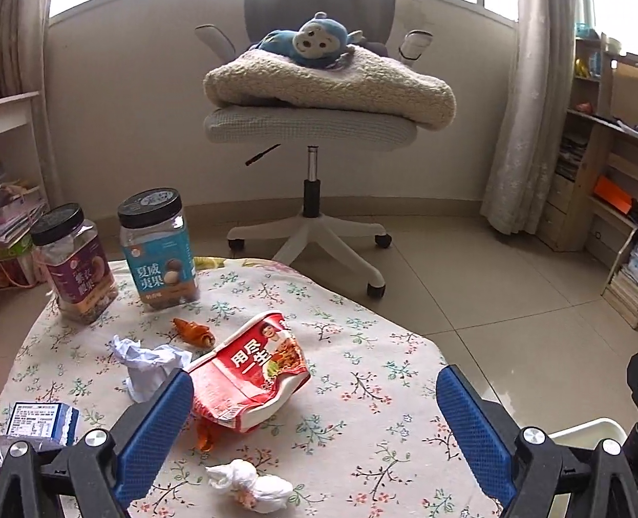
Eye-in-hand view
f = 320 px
From where the picture was taken, the knotted white tissue wad seen at (253, 484) is about 0.203 m away.
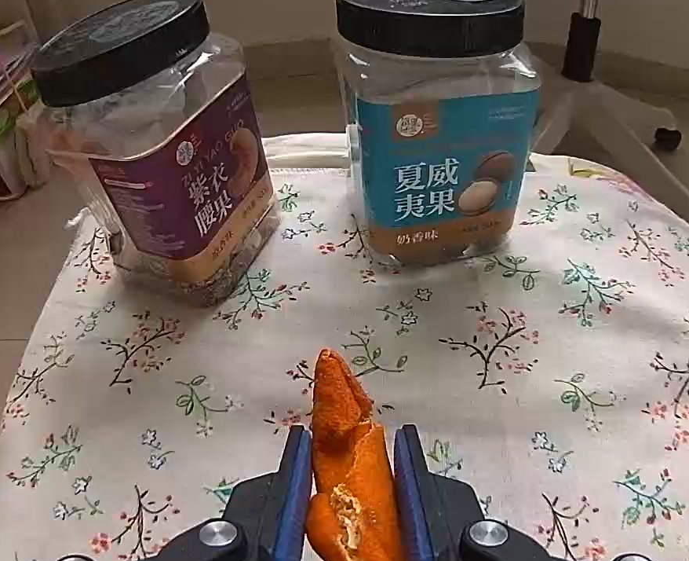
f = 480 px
From where the picture was taken, the orange peel seen at (352, 488) is about 0.098 m away.
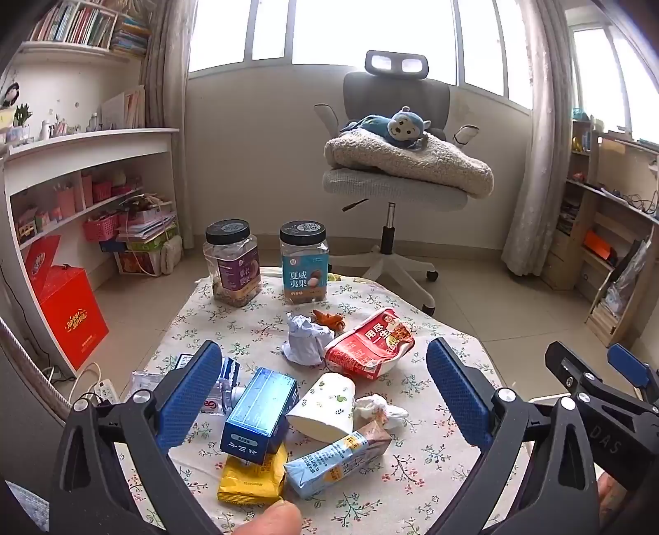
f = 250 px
From where the picture was taken, the blue rectangular cardboard box seen at (259, 416) is about 0.254 m away.
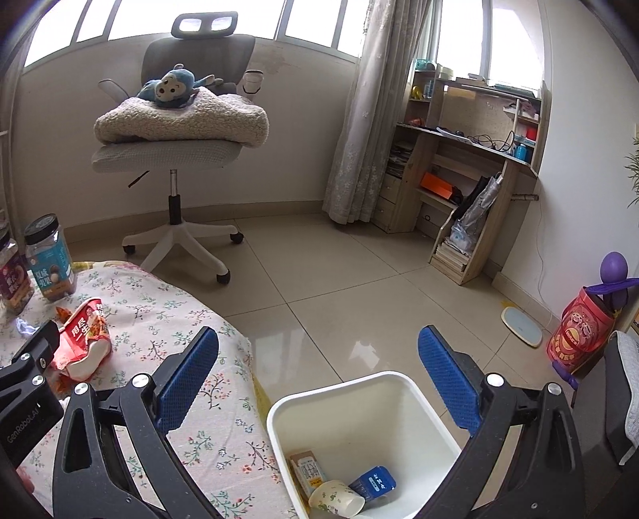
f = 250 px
From where the picture was taken, the spot at (265, 290) is about 0.879 m away.
